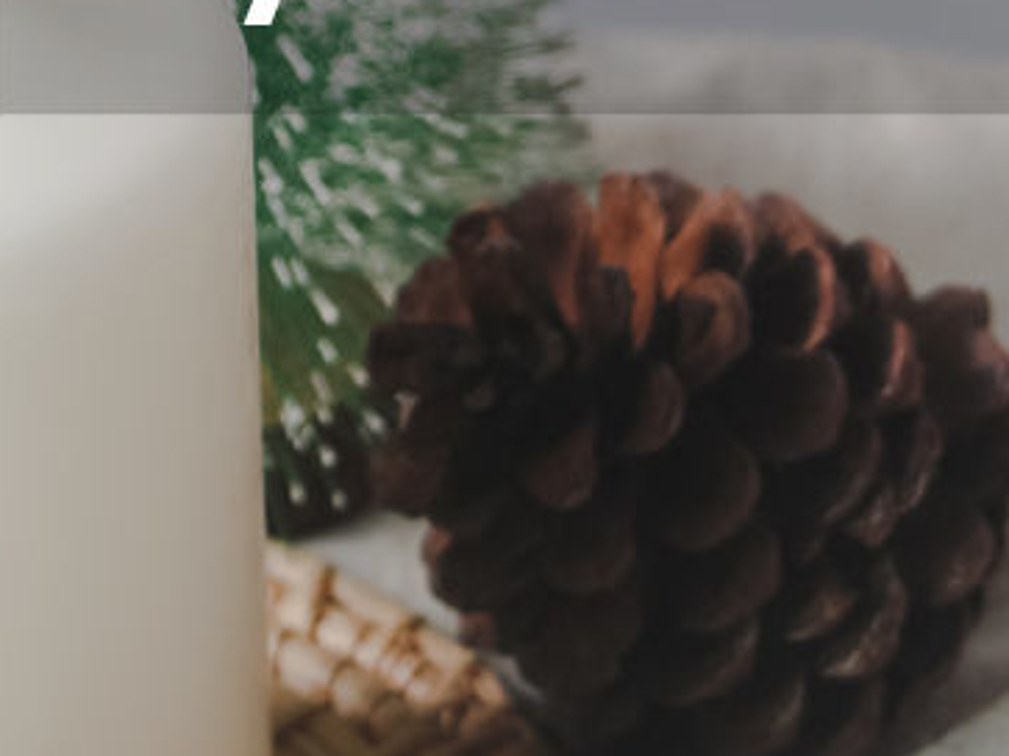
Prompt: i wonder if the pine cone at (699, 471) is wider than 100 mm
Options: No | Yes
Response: No

